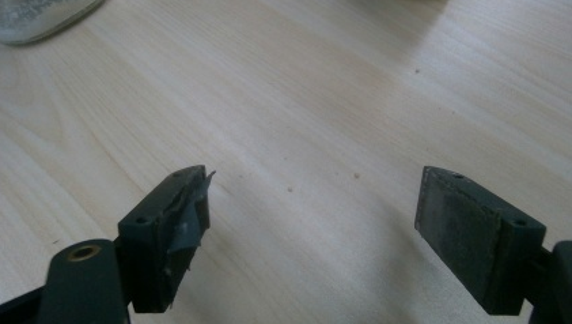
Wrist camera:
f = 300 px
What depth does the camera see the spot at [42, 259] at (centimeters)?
11.0cm.
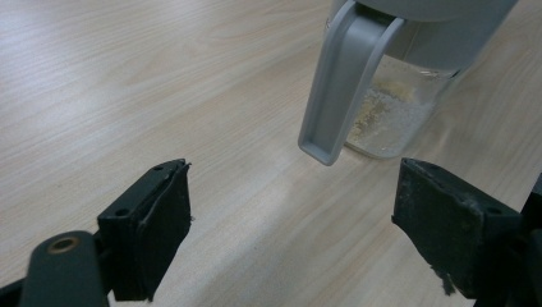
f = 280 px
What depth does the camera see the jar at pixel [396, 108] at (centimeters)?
14.7cm.
